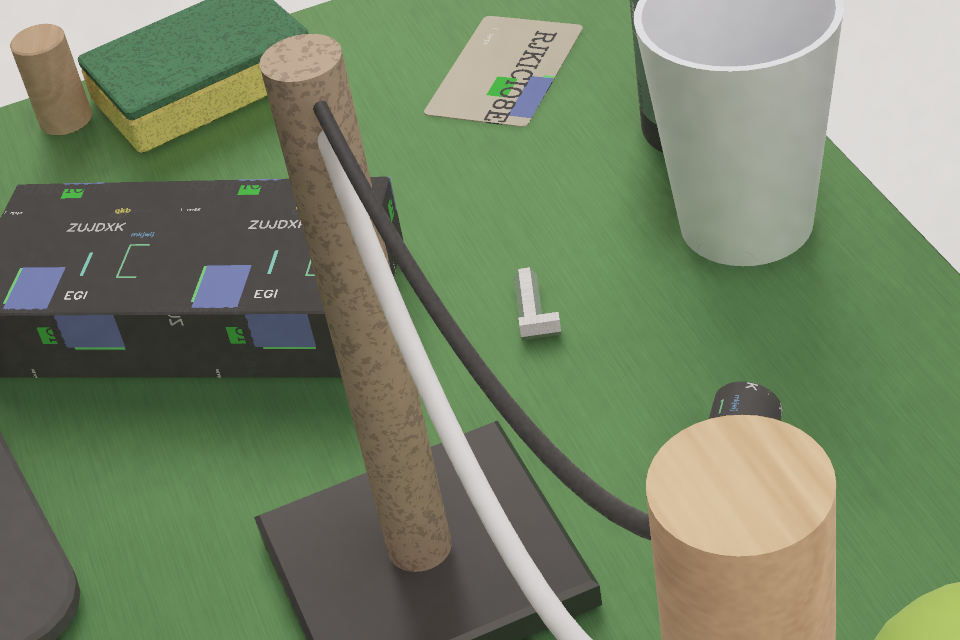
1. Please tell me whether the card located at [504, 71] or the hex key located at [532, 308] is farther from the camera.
I think the card.
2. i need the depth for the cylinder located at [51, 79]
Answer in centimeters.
It's 85.6 centimeters away.
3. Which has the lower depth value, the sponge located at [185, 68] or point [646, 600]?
Looks like point [646, 600].
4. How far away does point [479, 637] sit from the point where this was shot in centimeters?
I'd say 60.1 centimeters.
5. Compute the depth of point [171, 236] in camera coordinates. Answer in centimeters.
I'd say 74.6 centimeters.
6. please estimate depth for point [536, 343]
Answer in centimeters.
It's roughly 72.2 centimeters from the lens.
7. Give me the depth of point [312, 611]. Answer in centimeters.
Close to 61.5 centimeters.
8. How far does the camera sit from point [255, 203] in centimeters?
75.5 centimeters, roughly.
